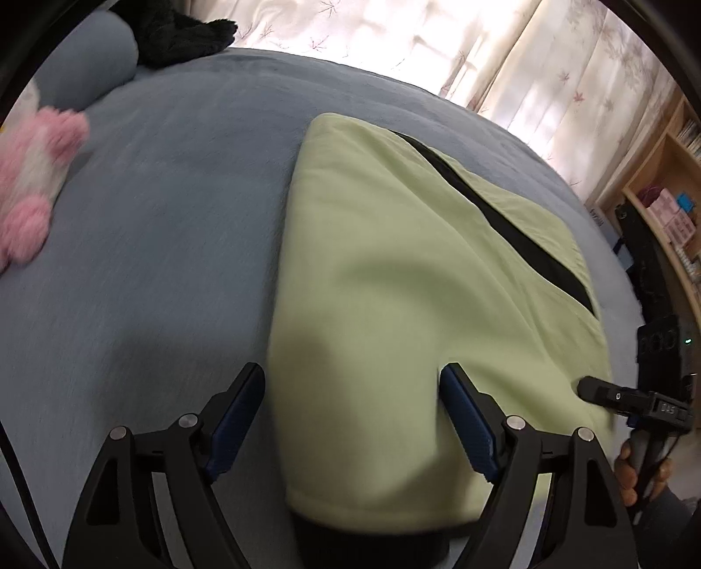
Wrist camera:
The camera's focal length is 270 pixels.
- which one closer to camera, the spot at (525, 185) or the spot at (292, 419)? Reply in plain English.
- The spot at (292, 419).
- How far does the spot at (539, 332) lie from the point of view of this shot? (in centimeters) No need to be exact. Reply in plain English.
- About 16 centimetres from the camera.
- At which pixel can you see a pale green garment, and how far away, in centimeters?
- (394, 272), 12 centimetres
